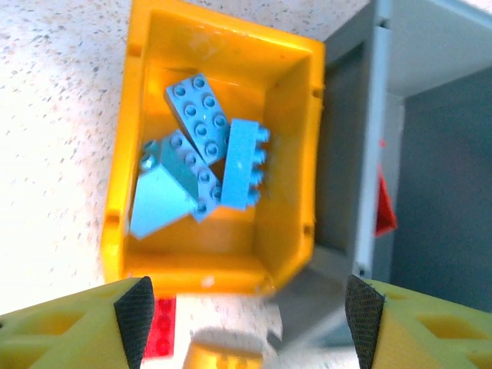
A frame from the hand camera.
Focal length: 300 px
Which edge of the image, right or left, is the gripper closer to than the small red plastic brick at pixel (159, 342) is?
a: right
b: left

a

For the slowest grab of the small red plastic brick at pixel (159, 342), should the gripper parked at the right or left edge of the picture be used?
a: left
b: right

b

